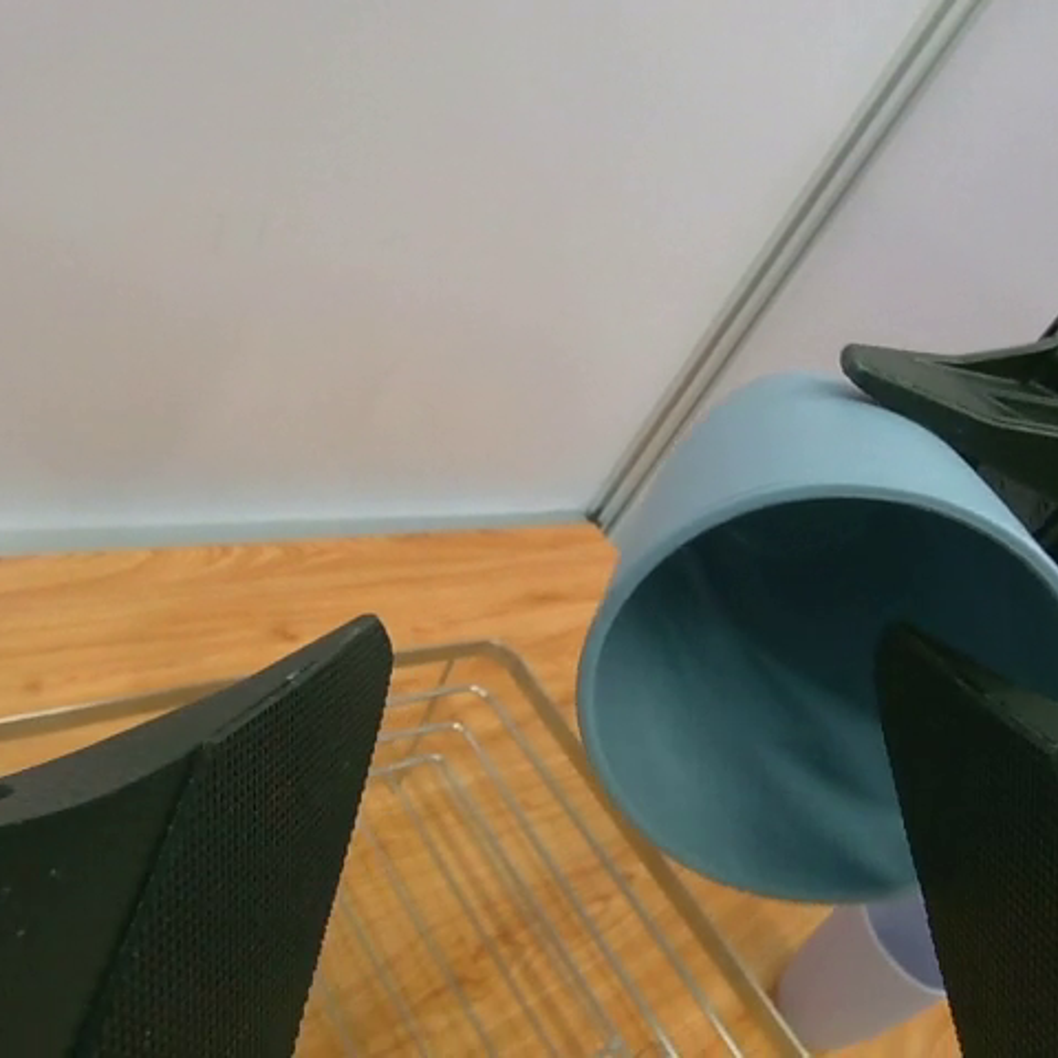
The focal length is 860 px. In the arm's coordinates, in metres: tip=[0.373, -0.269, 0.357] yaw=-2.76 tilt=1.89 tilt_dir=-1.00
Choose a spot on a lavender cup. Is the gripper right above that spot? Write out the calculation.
Lavender cup: pixel (876, 970)
Going straight down, the gripper lands at: (629, 653)
Gap right in the picture ≈ 0.308 m
Gap up in the picture ≈ 0.198 m (as if seen from straight overhead; perspective puts the point's pixel below the landing spot)
Picture right, in the arm's axes = (cos(yaw), sin(yaw)) = (cos(-2.76), sin(-2.76)) = (-0.928, -0.372)
Picture up, in the arm's axes = (-sin(yaw), cos(yaw)) = (0.372, -0.928)
Move = gap right · picture right + gap up · picture up = 0.308 · (-0.928, -0.372) + 0.198 · (0.372, -0.928) = (-0.212, -0.298) m
Goal = tip + move = (0.373, -0.269) + (-0.212, -0.298) = (0.161, -0.567) m
Length of the move = √((-0.212)² + (-0.298)²) = 0.366 m
Lined up (within 0.02 m)? 0.366 ≥ 0.02, so no
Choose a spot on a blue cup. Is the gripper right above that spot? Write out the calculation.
Blue cup: pixel (843, 640)
Going straight down, the gripper lands at: (629, 653)
Gap right in the picture ≈ 0.044 m
Gap up in the picture ≈ 0.024 m
Picture right, in the arm's axes = (cos(yaw), sin(yaw)) = (cos(-2.76), sin(-2.76)) = (-0.928, -0.372)
Picture up, in the arm's axes = (-sin(yaw), cos(yaw)) = (0.372, -0.928)
Move = gap right · picture right + gap up · picture up = 0.044 · (-0.928, -0.372) + 0.024 · (0.372, -0.928) = (-0.032, -0.039) m
Goal = tip + move = (0.373, -0.269) + (-0.032, -0.039) = (0.341, -0.308) m
Length of the move = √((-0.032)² + (-0.039)²) = 0.050 m
Lined up (within 0.02 m)? 0.050 ≥ 0.02, so no
